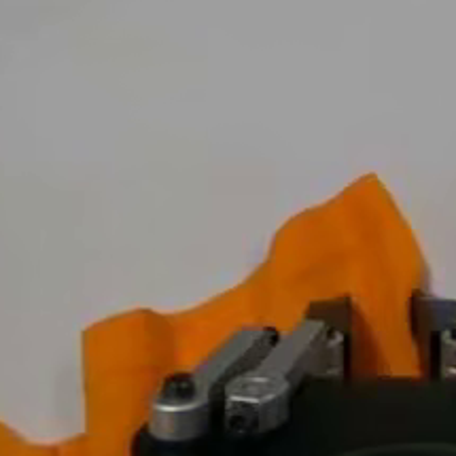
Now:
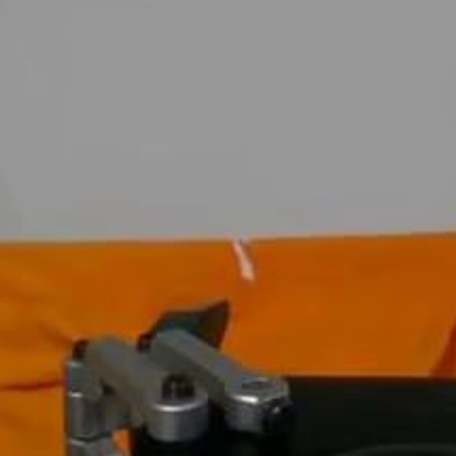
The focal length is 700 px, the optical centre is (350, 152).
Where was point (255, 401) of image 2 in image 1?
moved
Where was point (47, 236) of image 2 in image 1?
out of view
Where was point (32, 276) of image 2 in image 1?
out of view
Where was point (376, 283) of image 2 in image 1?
out of view
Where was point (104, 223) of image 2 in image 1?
out of view
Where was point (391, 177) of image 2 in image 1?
out of view
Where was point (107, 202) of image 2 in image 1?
out of view
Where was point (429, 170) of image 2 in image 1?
out of view
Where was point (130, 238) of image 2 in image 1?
out of view
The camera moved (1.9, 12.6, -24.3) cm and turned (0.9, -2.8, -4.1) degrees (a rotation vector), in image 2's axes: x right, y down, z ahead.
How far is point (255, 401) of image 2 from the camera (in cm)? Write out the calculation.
In image 1: it moved, so can't triangulate
Depth by eye ~ 15.0 cm
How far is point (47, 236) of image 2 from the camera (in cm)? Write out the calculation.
In image 1: out of view, so can't triangulate
Depth by eye ~ 40.0 cm
